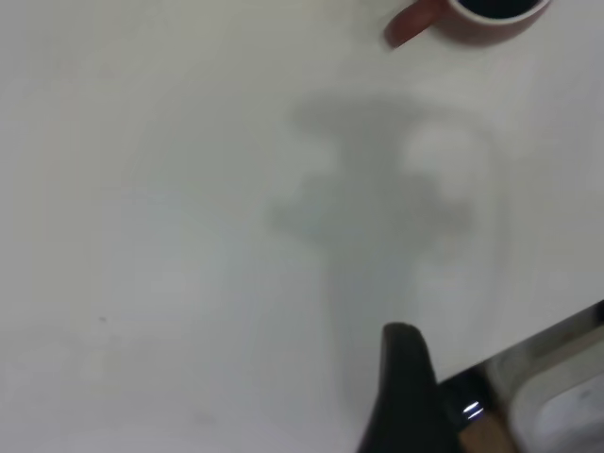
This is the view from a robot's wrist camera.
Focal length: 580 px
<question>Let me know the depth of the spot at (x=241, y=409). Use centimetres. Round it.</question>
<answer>~55cm</answer>
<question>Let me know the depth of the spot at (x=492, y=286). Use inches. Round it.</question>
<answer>~20in</answer>
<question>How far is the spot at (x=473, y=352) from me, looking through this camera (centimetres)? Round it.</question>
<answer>~51cm</answer>
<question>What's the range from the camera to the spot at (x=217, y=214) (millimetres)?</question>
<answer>~518mm</answer>
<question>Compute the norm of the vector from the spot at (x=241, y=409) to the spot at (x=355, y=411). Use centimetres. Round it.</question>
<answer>~11cm</answer>
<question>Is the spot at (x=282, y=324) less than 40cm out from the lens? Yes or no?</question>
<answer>no</answer>
